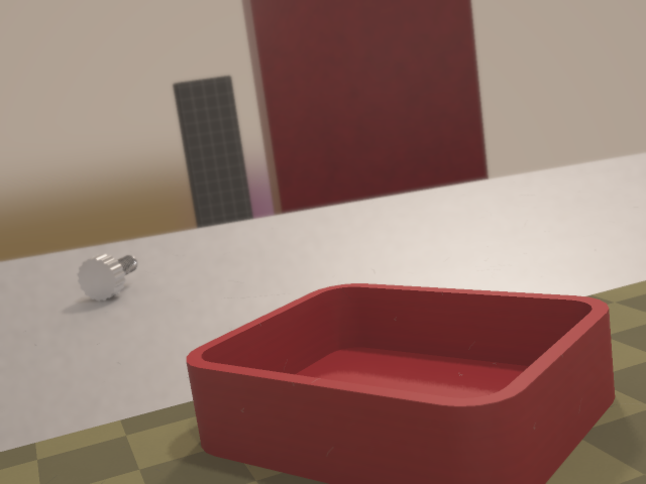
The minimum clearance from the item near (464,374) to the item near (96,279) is 0.178 m.
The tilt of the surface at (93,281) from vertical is 0°.
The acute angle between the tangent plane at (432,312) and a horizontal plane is 90°.
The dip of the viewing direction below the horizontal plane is 12°.
